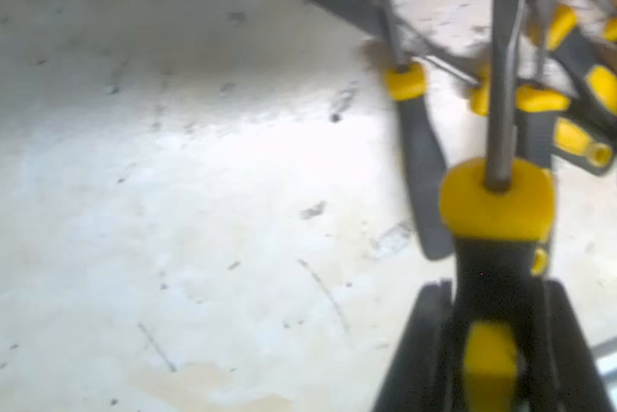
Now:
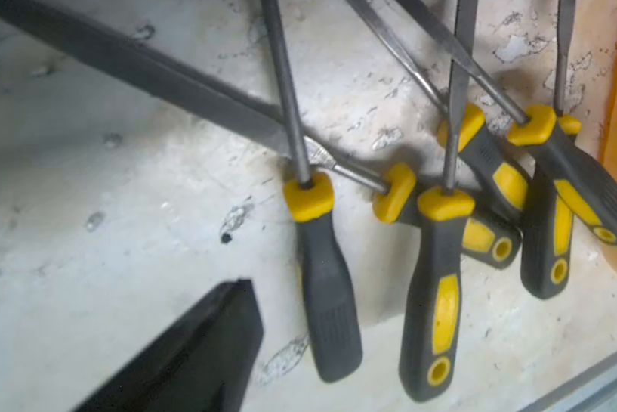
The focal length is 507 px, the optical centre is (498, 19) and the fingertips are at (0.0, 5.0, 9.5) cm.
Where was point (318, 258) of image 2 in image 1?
[415, 138]
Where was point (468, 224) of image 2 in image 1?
[561, 122]
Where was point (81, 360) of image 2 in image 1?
[224, 211]
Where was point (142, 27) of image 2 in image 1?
out of view
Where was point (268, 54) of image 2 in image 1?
out of view
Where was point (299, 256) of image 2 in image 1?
[401, 142]
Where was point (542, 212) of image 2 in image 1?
out of view
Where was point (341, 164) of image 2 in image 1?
[435, 56]
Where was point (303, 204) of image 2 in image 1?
[400, 85]
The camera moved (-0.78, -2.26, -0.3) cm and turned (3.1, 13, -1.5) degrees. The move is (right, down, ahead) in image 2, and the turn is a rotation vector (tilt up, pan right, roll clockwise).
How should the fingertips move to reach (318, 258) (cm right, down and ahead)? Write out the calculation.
Match in image 1: (415, 138)
Lens distortion: small, but non-square pixels can throw off triangulation
Depth by eye ~ 14.1 cm
Right of the camera ~ -5.0 cm
Down from the camera ~ 6.2 cm
Offset = (right, down, depth) - fingertips = (-5.0, 6.2, 14.1) - (0.0, 5.0, 9.5) = (-5.0, 1.2, 4.6) cm
Is that point where the fingertips would close? no
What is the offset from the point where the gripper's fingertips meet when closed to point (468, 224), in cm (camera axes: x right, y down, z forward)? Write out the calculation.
Match in image 1: (561, 122)
Lens distortion: small, but non-square pixels can throw off triangulation
Depth by eye ~ 17.0 cm
Right of the camera ~ -1.0 cm
Down from the camera ~ 6.4 cm
Offset = (right, down, depth) - fingertips = (-1.0, 6.4, 17.0) - (0.0, 5.0, 9.5) = (-1.0, 1.4, 7.5) cm
Is that point where the fingertips would close? no
